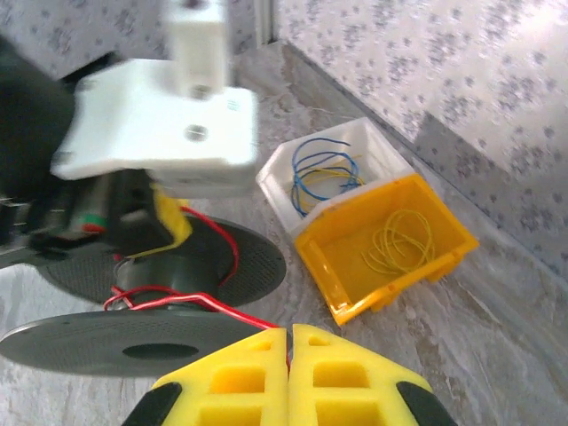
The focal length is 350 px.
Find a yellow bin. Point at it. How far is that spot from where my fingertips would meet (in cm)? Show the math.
Where the fingertips would meet: at (289, 344), depth ≈ 9.3 cm
Yellow bin: at (330, 246), depth ≈ 47.7 cm
Ahead = object depth - fingertip depth = 47.7 - 9.3 = 38.4 cm
Right of the fingertips ≈ 6.1 cm
Down from the fingertips ≈ 1.0 cm
Distance = √(ahead² + right² + down²) = √(38.4² + 6.1² + 1.0²) = 38.9 cm
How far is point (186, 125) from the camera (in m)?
0.128
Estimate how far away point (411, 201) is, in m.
0.458
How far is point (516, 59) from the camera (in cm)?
40.0
